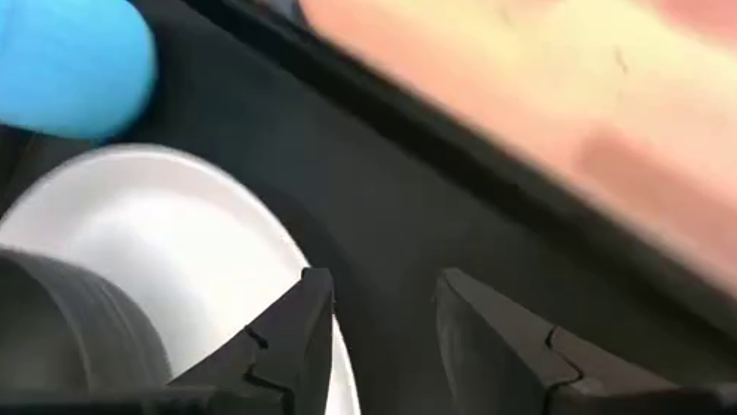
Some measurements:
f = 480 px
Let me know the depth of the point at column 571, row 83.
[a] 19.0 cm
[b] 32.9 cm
a

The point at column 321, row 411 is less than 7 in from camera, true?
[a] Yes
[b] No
a

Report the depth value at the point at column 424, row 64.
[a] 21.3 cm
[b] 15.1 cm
a

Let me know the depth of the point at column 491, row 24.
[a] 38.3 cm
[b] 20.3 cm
b

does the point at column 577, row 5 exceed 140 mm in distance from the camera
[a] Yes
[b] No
a

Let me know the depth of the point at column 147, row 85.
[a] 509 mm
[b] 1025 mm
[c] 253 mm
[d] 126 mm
c

